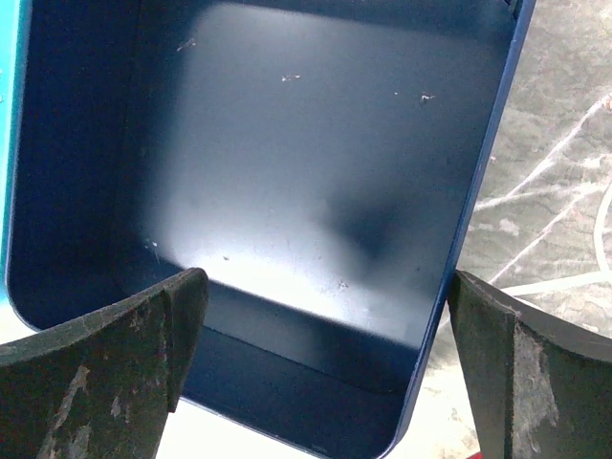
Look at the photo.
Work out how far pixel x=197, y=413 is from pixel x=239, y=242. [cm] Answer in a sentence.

The segment joining pixel x=197, y=413 and pixel x=239, y=242 has a length of 10.5 centimeters.

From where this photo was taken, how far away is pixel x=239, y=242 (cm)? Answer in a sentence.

As far as I can tell, pixel x=239, y=242 is 21.6 centimeters from the camera.

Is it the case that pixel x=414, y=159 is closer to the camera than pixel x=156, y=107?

yes

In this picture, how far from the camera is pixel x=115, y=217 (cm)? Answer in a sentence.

The picture puts pixel x=115, y=217 at a depth of 23.8 centimeters.

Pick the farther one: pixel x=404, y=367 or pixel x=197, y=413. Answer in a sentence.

Between pixel x=404, y=367 and pixel x=197, y=413, the greater distance from the camera belongs to pixel x=197, y=413.

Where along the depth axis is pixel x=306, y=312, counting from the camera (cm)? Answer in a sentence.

The camera is separated from pixel x=306, y=312 by 20.7 centimeters.

